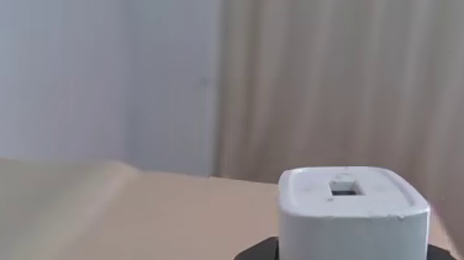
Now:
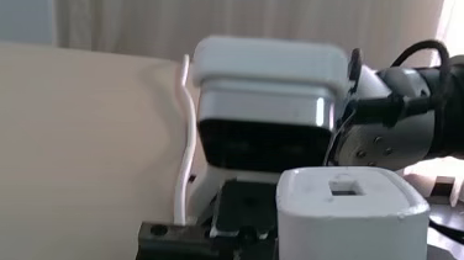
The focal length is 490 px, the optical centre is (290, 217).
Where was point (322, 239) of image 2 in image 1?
moved
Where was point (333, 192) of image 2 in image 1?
on the gripper
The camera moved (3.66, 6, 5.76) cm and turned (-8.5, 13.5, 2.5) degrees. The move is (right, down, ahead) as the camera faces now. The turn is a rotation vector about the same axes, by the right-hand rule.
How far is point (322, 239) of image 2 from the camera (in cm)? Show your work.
Match in image 1: it moved, so can't triangulate
Depth ≈ 6.8 cm
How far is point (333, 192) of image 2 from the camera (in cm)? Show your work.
Match in image 1: it moves with the camera, so can't triangulate
Depth ≈ 8.1 cm
